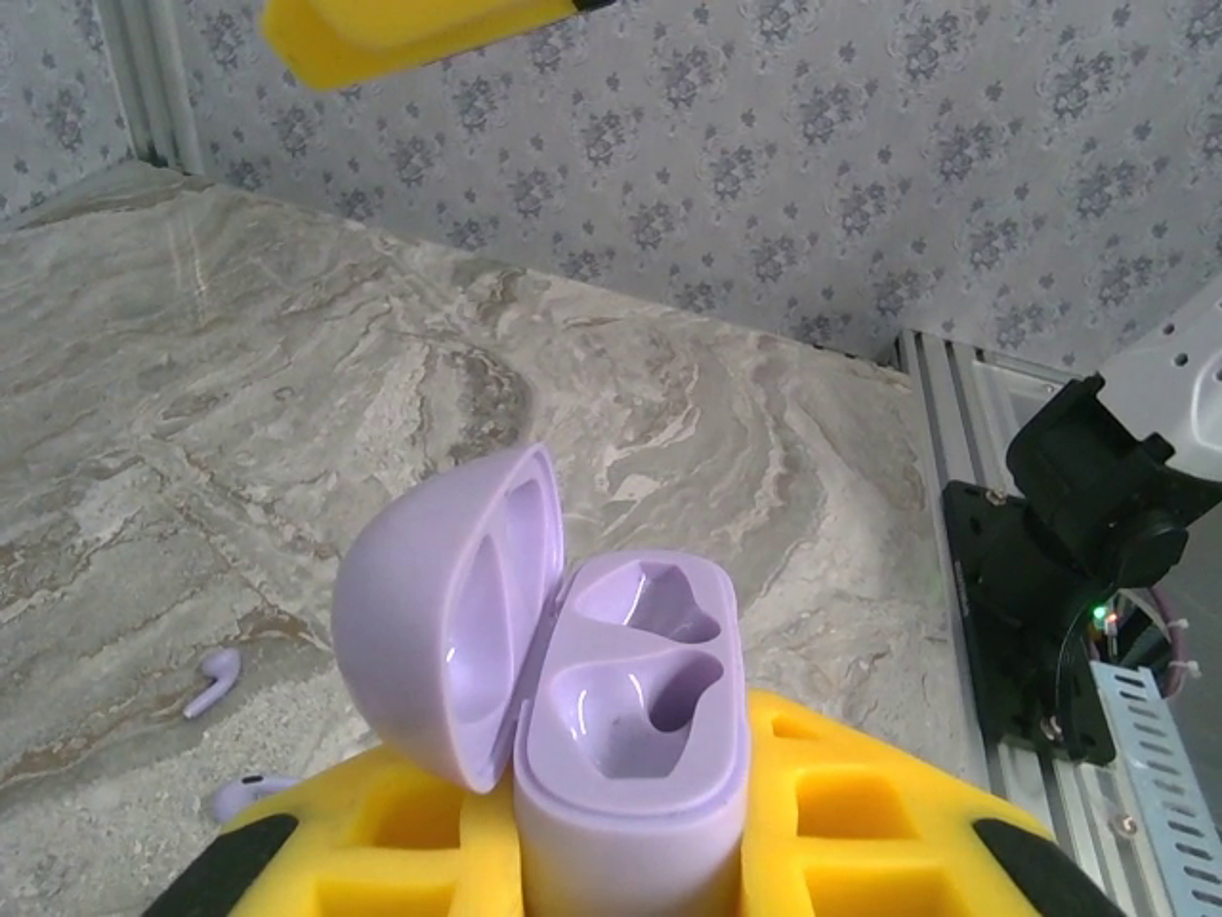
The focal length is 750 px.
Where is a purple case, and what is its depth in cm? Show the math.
Pixel: (600, 677)
Edge pixels: (346, 680), (743, 680)
Size in pixels = 743 - 346 = 397 px
Physical size ≈ 3.7 cm
Depth = focal length · physical size / size in pixels = 750 · 3.7 / 397 = 7.0 cm
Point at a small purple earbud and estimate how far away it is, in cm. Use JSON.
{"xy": [222, 663], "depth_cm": 33.5}
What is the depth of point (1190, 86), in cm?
54.1
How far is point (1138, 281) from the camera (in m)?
0.634
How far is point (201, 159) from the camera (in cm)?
73.5
